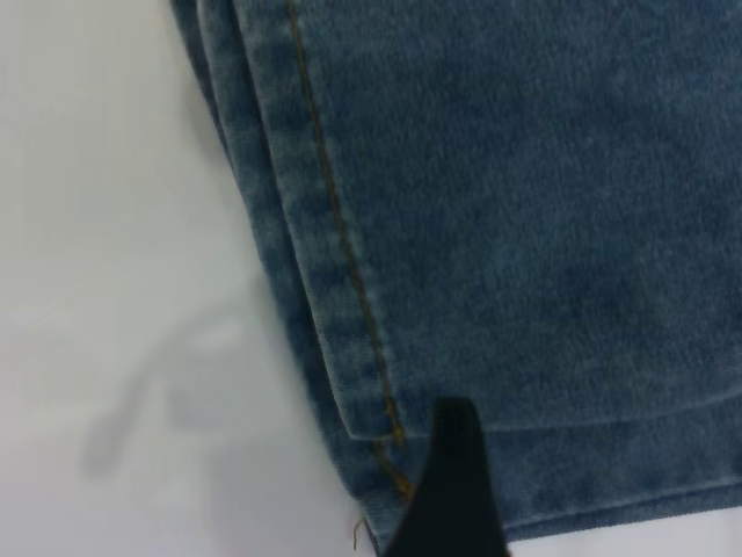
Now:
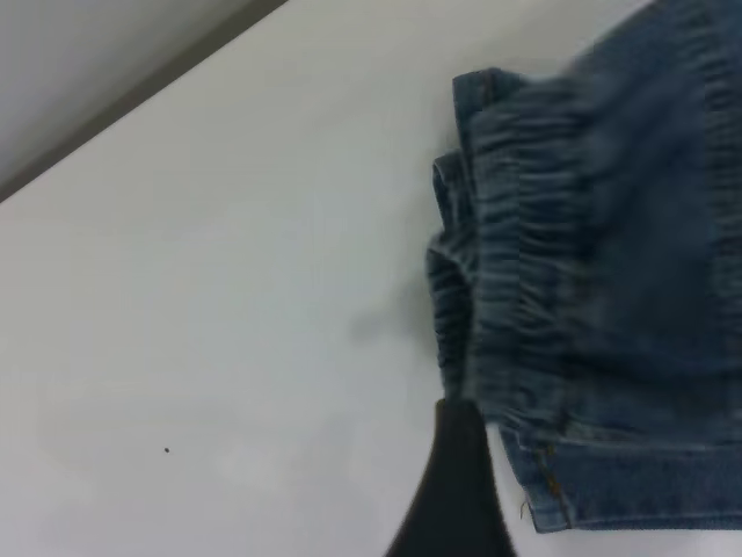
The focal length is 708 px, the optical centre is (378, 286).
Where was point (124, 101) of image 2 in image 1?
out of view
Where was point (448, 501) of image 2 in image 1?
on the gripper
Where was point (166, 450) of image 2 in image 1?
out of view
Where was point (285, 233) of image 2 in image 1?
out of view
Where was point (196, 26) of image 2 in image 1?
out of view
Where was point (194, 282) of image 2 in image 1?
out of view
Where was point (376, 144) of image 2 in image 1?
out of view
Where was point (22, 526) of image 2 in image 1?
out of view
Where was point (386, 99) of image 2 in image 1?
out of view
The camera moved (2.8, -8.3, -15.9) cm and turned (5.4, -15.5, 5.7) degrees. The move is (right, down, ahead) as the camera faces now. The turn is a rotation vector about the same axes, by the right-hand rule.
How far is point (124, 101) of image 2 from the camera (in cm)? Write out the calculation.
Match in image 1: out of view, so can't triangulate
Depth: about 37.9 cm
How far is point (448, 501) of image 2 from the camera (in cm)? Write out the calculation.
Match in image 1: it moves with the camera, so can't triangulate
Depth: about 9.2 cm
